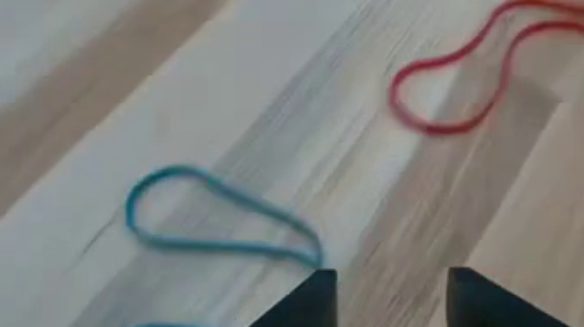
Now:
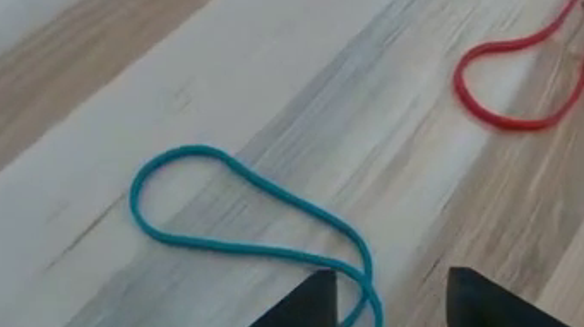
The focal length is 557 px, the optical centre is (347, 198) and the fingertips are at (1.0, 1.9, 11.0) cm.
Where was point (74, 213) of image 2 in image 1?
[83, 225]
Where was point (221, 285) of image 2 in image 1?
[202, 275]
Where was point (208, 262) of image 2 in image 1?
[191, 258]
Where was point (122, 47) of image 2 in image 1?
[113, 87]
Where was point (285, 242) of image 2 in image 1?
[252, 238]
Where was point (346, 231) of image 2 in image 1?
[301, 227]
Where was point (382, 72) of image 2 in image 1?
[330, 92]
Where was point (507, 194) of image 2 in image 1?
[436, 187]
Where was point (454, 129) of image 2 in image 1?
[391, 136]
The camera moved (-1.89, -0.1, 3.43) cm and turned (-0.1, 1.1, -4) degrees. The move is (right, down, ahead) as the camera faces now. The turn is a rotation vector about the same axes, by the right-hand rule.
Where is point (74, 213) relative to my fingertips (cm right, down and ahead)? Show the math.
Match in image 1: (83, 225)
Lens distortion: small
With the camera's turn undone = (83, 225) rotated by (0.1, -1.1, 4) degrees = (69, 205)
Disparity in y = 205 - 213 = -8 px, too small to triangulate
Estimated depth ≈ 14.3 cm
Right of the camera = (x - centre x) * depth / focal length = (74 - 347) * 14.3 / 557 = -7.0 cm
Down from the camera = (y - centre y) * depth / focal length = (213 - 198) * 14.3 / 557 = 0.4 cm
Offset = (right, down, depth) - fingertips = (-7.0, 0.4, 14.3) - (1.0, 1.9, 11.0) = (-8.0, -1.5, 3.3) cm
Would the fingertips close on that exact spot? no
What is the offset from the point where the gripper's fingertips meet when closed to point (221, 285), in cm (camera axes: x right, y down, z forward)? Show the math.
Match in image 1: (202, 275)
Lens distortion: small
With the camera's turn undone = (202, 275) rotated by (0.1, -1.1, 4) degrees = (186, 264)
Disparity in x = 186 - 221 = -35 px
Pixels from centre = 186 - 347 = -161 px
Depth = (focal length * move right - pixels from centre * move ahead) / disparity = (557 * (-1.89) - (-161) * 3.43) / (-35) = (-1052.73 - (-552.23)) / (-35) = -500.5 / (-35) = 14.3 cm
Right of the camera = (x - centre x) * depth / focal length = (221 - 347) * 14.3 / 557 = -3.2 cm
Down from the camera = (y - centre y) * depth / focal length = (285 - 198) * 14.3 / 557 = 2.2 cm
Offset = (right, down, depth) - fingertips = (-3.2, 2.2, 14.3) - (1.0, 1.9, 11.0) = (-4.2, 0.3, 3.3) cm
Would the fingertips close on that exact spot? no
